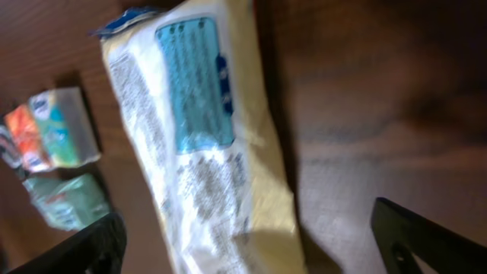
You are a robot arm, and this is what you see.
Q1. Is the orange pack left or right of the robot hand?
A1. left

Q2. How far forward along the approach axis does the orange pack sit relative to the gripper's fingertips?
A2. 17.2 centimetres

